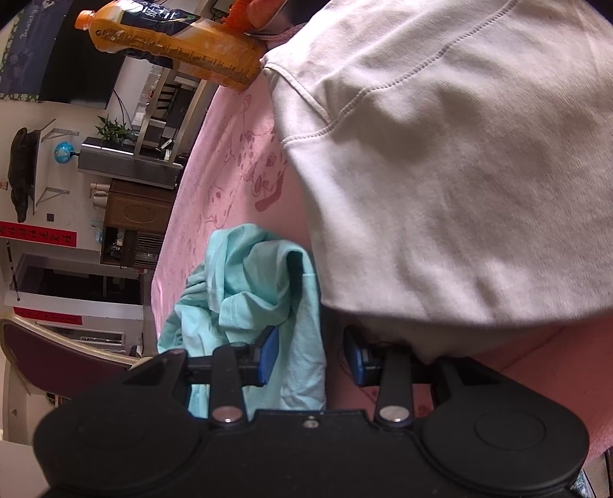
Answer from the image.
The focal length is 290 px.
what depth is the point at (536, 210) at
65 mm.

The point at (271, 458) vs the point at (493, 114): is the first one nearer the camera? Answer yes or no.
Yes.

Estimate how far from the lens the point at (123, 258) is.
2307 mm.

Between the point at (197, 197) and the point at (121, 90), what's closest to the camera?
The point at (197, 197).

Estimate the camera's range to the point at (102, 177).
1900 mm.

